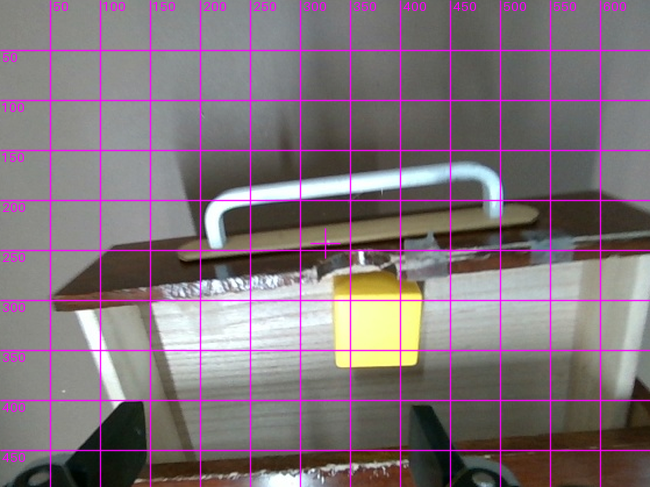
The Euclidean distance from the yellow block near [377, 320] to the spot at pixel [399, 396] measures 4.4 inches.
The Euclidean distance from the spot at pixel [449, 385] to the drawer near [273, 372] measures 5.2 inches.
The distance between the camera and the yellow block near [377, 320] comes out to 10.1 inches.
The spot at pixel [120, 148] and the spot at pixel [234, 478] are 11.0 inches apart.
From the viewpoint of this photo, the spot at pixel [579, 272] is 11.8 inches away.
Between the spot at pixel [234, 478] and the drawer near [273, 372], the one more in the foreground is the spot at pixel [234, 478].
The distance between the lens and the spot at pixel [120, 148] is 15.0 inches.
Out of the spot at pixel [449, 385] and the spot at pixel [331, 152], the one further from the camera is the spot at pixel [331, 152].
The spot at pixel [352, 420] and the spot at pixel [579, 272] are 7.6 inches apart.
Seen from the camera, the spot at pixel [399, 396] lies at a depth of 13.3 inches.
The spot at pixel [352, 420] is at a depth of 13.6 inches.
